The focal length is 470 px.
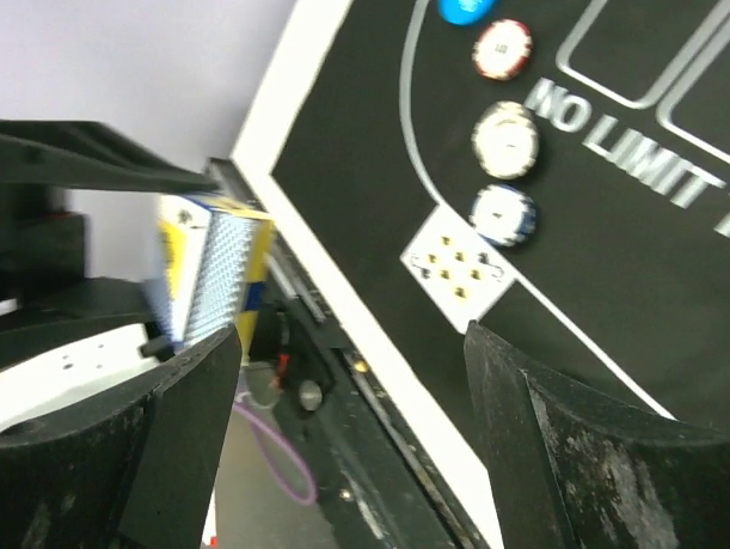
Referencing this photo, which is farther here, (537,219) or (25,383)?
(25,383)

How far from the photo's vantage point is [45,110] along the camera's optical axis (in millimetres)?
524

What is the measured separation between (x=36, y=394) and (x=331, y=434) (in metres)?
0.26

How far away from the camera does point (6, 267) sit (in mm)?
220

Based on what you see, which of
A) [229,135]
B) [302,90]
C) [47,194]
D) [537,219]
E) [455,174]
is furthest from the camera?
[229,135]

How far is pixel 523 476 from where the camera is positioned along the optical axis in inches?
3.72

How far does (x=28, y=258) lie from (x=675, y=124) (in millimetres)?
352

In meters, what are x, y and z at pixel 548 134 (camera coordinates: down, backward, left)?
(-0.096, -0.318, -0.126)

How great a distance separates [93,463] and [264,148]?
1.776 feet

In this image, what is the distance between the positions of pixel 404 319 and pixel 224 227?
0.773 feet

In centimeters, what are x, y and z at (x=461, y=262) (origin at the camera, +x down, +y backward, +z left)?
(-0.9, -36.5, -7.5)

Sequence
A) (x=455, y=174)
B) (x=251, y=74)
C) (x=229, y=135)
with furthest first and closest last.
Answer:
1. (x=229, y=135)
2. (x=251, y=74)
3. (x=455, y=174)

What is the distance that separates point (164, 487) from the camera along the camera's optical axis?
0.09 m

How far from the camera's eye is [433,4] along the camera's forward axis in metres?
0.40

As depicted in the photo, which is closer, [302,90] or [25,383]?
[25,383]

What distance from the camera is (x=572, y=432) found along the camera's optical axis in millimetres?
72

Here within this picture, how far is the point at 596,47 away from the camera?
297 mm

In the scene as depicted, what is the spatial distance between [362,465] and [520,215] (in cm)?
27.1

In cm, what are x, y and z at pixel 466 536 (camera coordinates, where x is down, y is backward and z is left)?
(20.3, -35.9, -7.9)

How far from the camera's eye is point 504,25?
334 mm

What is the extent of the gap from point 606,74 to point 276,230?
0.37m

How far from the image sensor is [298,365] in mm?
495
